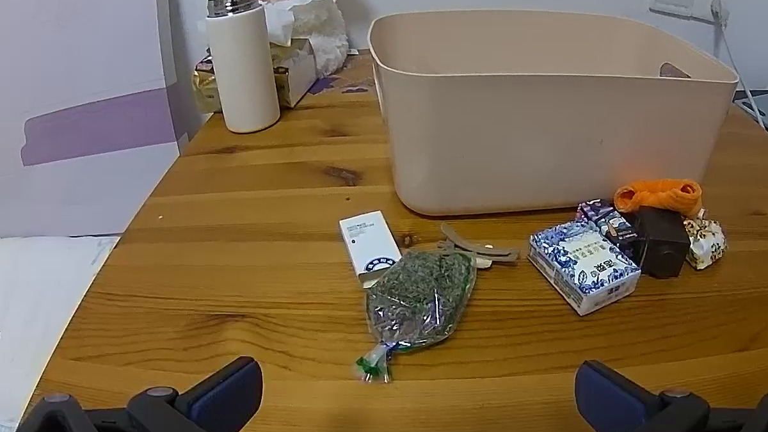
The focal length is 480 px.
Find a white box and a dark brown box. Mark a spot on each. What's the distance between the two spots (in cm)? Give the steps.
White box: at (368, 246), depth ≈ 31.3 cm
Dark brown box: at (663, 240), depth ≈ 28.6 cm
Offset across the image ≈ 19.3 cm
Depth offset = 31.3 - 28.6 = 2.7 cm
Straight-line distance = sqrt(offset across the image^2 + depth offset^2) = sqrt(19.3^2 + 2.7^2) = 19.5 cm
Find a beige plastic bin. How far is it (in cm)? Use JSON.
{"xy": [548, 118], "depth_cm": 29.5}
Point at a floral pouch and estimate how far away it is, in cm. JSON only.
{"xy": [704, 242], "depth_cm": 29.9}
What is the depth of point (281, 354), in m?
0.263
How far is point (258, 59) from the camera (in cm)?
45.2
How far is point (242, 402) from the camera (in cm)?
12.5
